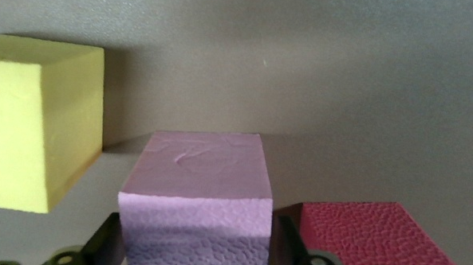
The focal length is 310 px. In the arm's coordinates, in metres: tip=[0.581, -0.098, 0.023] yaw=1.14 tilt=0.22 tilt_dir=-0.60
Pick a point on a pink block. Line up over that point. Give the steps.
Pink block: pixel (195, 243)
Going straight down, the gripper lands at: (200, 235)
Error right in the picture ~ 0.002 m
Error up in the picture ~ 0.024 m, ignoring height (the point only appears below the landing spot because of the viewpoint)
Picture right, in the arm's axes = (cos(yaw), sin(yaw)) = (cos(1.14), sin(1.14)) = (0.418, 0.909)
Picture up, in the arm's axes = (-sin(yaw), cos(yaw)) = (-0.909, 0.418)
Move = error right * picture right + error up * picture up = 0.002 * (0.418, 0.909) + 0.024 * (-0.909, 0.418) = (-0.021, 0.012) m
Target = tip + move = (0.581, -0.098) + (-0.021, 0.012) = (0.560, -0.086) m
Length of the move = sqrt((-0.021)**2 + 0.012**2) = 0.024 m
Lined up before moving (within 0.02 m)? 0.024 >= 0.02, so no
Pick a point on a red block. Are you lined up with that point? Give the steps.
Red block: pixel (377, 243)
Going straight down, the gripper lands at: (200, 235)
Error right in the picture ~ 0.090 m
Error up in the picture ~ 0.000 m
Picture right, in the arm's axes = (cos(yaw), sin(yaw)) = (cos(1.14), sin(1.14)) = (0.418, 0.909)
Picture up, in the arm's axes = (-sin(yaw), cos(yaw)) = (-0.909, 0.418)
Move = error right * picture right + error up * picture up = 0.090 * (0.418, 0.909) + 0.000 * (-0.909, 0.418) = (0.038, 0.082) m
Target = tip + move = (0.581, -0.098) + (0.038, 0.082) = (0.619, -0.016) m
Length of the move = sqrt(0.038**2 + 0.082**2) = 0.090 m
Lined up (within 0.02 m)? 0.090 >= 0.02, so no
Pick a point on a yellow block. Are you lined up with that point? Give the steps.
Yellow block: pixel (26, 123)
Going straight down, the gripper lands at: (200, 235)
Error right in the picture ~ -0.059 m
Error up in the picture ~ 0.074 m
Picture right, in the arm's axes = (cos(yaw), sin(yaw)) = (cos(1.14), sin(1.14)) = (0.418, 0.909)
Picture up, in the arm's axes = (-sin(yaw), cos(yaw)) = (-0.909, 0.418)
Move = error right * picture right + error up * picture up = -0.059 * (0.418, 0.909) + 0.074 * (-0.909, 0.418) = (-0.092, -0.023) m
Target = tip + move = (0.581, -0.098) + (-0.092, -0.023) = (0.489, -0.121) m
Length of the move = sqrt((-0.092)**2 + (-0.023)**2) = 0.095 m
Lined up (within 0.02 m)? 0.095 >= 0.02, so no
